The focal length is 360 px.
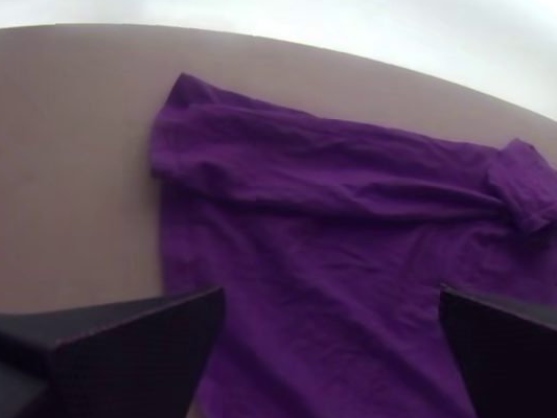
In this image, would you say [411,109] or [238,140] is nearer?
[238,140]

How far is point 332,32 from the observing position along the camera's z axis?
0.537 metres

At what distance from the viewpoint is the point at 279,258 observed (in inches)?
12.14

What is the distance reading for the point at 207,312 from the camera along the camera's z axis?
99 millimetres

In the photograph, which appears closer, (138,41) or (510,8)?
(138,41)

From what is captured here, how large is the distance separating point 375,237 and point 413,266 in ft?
0.170

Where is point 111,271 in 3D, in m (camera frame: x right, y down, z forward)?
(-0.137, 0.050, 0.269)

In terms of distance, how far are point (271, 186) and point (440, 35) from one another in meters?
0.461

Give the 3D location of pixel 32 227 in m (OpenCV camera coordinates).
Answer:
(-0.213, 0.015, 0.258)

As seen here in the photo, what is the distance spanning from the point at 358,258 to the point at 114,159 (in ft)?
0.806

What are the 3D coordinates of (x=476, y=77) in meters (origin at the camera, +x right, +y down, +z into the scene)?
(0.410, -0.283, 0.645)

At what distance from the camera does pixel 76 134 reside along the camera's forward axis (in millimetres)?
297

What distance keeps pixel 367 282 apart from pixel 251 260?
112 mm

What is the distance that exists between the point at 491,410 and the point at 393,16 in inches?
22.87

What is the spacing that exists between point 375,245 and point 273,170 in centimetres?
12.3

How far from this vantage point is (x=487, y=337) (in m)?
0.072

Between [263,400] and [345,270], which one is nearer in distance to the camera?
[263,400]

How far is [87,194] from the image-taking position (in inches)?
11.15

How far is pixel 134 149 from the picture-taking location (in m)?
0.310

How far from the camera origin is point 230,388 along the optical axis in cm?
25.6

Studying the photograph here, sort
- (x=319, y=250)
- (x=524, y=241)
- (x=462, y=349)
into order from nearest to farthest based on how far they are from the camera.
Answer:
(x=462, y=349) < (x=319, y=250) < (x=524, y=241)

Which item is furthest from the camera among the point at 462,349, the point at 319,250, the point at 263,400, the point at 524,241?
the point at 524,241

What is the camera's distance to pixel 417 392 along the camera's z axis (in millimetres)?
295
